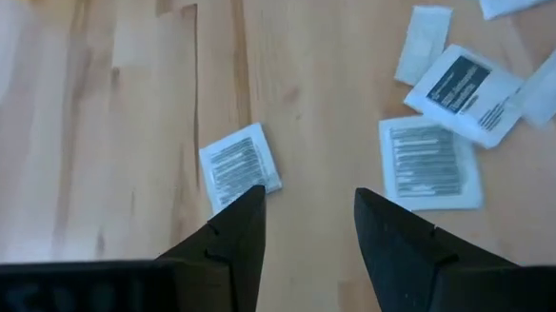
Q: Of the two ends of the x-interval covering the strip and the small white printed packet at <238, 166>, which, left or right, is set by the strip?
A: Right.
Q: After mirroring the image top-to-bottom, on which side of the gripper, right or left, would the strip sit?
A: Right.
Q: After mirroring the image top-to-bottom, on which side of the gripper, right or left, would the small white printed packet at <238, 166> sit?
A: Left.
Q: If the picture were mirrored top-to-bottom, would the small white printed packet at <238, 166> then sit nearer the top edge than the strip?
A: Yes.
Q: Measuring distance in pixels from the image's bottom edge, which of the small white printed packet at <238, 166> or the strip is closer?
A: The small white printed packet.
